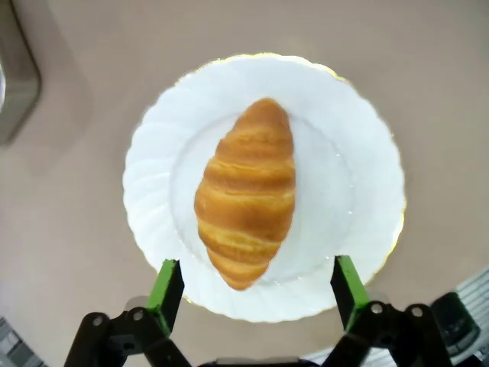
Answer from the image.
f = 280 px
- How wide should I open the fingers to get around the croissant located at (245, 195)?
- Approximately 6 centimeters
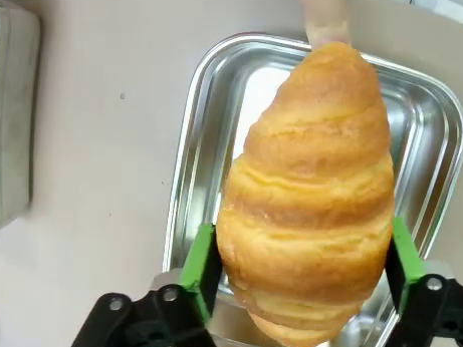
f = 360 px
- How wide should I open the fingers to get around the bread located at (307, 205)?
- Approximately 5 centimeters
